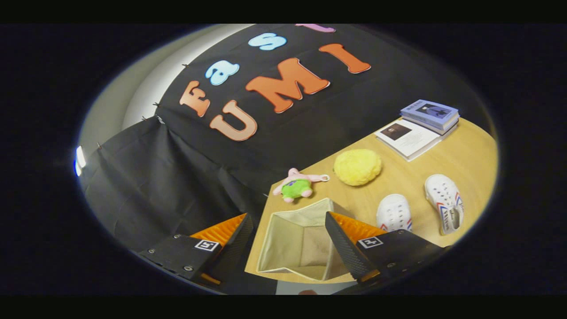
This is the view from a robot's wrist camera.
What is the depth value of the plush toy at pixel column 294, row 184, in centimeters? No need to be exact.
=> Roughly 56 centimeters from the viewpoint.
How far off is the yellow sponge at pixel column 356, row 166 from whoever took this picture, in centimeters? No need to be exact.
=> It's 41 centimeters away.
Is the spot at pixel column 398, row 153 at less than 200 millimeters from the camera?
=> no
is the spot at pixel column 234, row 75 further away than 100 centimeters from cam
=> no
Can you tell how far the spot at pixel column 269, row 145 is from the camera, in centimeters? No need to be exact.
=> Depth: 87 centimeters.
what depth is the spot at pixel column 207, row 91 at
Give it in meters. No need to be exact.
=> It's roughly 0.66 meters from the lens.
